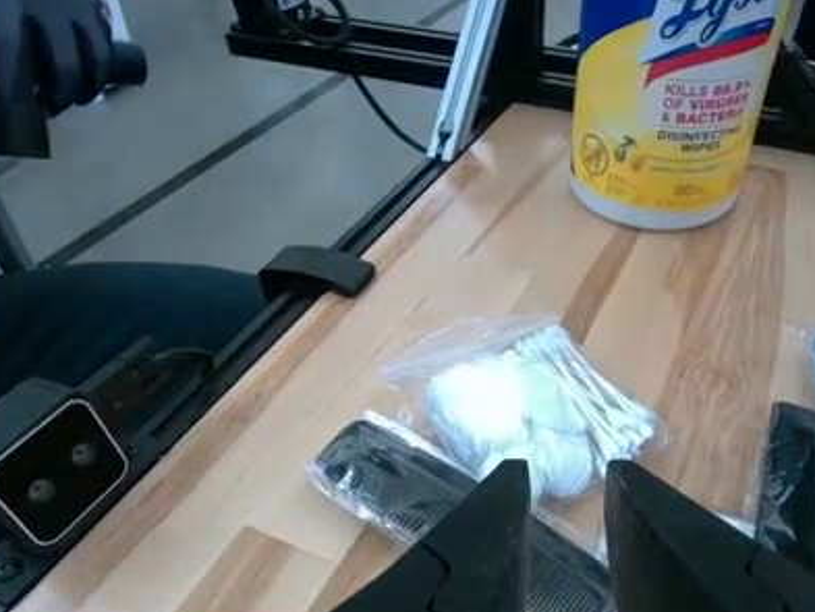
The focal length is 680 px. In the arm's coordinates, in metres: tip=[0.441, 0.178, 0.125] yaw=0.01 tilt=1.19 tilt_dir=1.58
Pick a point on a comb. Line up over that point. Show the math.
Comb: at (401, 484)
Where the gripper would land: below the picture
Error right in the picture ≈ -0.050 m
Error up in the picture ≈ 0.089 m
Picture right, in the arm's axes = (cos(yaw), sin(yaw)) = (cos(0.01), sin(0.01)) = (1.000, 0.010)
Picture up, in the arm's axes = (-sin(yaw), cos(yaw)) = (-0.010, 1.000)
Move = error right * picture right + error up * picture up = -0.050 * (1.000, 0.010) + 0.089 * (-0.010, 1.000) = (-0.051, 0.088) m
Target = tip + move = (0.441, 0.178) + (-0.051, 0.088) = (0.390, 0.266) m
Length of the move = sqrt((-0.051)^2 + 0.088^2) = 0.102 m
Lined up already (within 0.02 m)? 0.102 >= 0.02, so no
